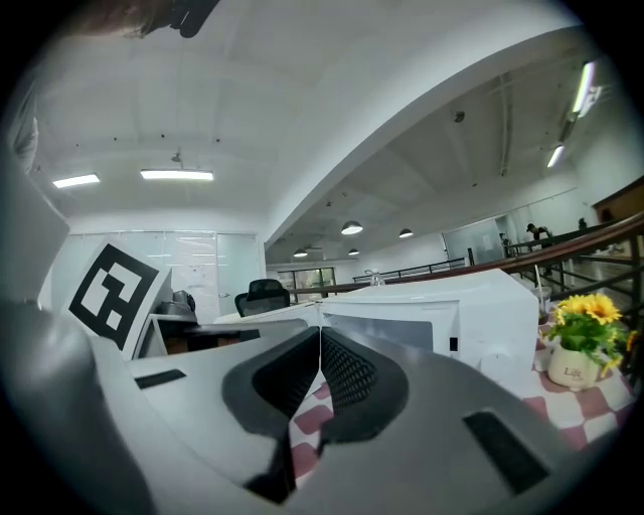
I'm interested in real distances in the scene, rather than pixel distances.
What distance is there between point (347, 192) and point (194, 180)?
136.11 inches

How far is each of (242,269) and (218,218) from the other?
1246mm

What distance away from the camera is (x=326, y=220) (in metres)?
4.711

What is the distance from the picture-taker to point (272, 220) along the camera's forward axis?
3149 mm

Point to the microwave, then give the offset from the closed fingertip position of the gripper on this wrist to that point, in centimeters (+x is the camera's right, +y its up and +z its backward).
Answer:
[444,313], offset (18.5, -2.9, -7.3)

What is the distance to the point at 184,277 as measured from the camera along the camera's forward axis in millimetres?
2325

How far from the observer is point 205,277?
8.443ft

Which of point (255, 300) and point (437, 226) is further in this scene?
point (437, 226)

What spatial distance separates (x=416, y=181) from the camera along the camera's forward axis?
3.148 meters

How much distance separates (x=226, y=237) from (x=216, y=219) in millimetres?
477

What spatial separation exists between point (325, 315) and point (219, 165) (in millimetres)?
3567

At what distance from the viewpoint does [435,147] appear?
209.6 centimetres

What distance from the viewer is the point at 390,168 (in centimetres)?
279.1

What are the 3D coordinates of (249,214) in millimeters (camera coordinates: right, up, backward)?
(-1738, 1012, -3316)

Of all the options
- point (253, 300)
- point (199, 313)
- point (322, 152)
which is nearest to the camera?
point (253, 300)

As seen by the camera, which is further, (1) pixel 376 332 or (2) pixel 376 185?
(2) pixel 376 185

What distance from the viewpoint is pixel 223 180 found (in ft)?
9.261

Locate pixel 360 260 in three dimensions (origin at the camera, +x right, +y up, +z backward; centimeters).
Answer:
(150.2, -10.4, -583.1)
